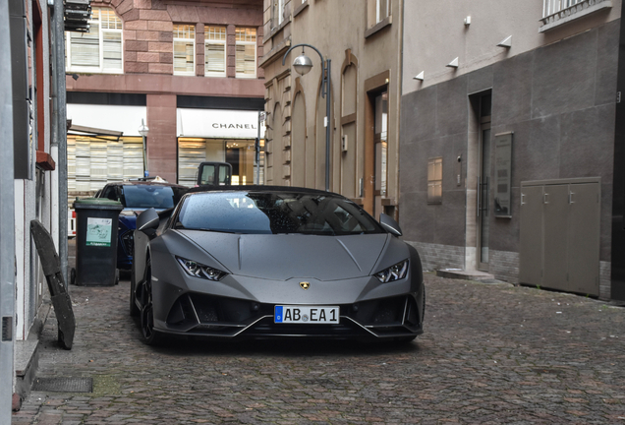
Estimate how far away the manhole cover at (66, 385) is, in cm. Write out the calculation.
Opposite edges: (32, 385), (92, 385)
Real span ≈ 36.0 cm
Apparent span = 92 - 32 = 60 px
Focal length ≈ 850 px
Distance from the camera = focal length · real span / apparent span = 850 · 36.0 / 60 = 510.0 cm
